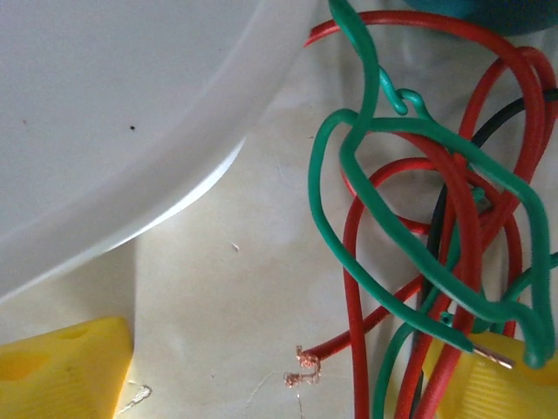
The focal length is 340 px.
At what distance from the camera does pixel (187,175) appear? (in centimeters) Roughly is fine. 10 centimeters
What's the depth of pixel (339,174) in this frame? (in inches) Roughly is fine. 4 inches
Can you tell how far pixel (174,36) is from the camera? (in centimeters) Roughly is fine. 10 centimeters
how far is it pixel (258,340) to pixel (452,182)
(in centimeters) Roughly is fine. 6 centimeters
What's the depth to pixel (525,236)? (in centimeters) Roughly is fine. 10 centimeters
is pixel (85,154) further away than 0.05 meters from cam Yes
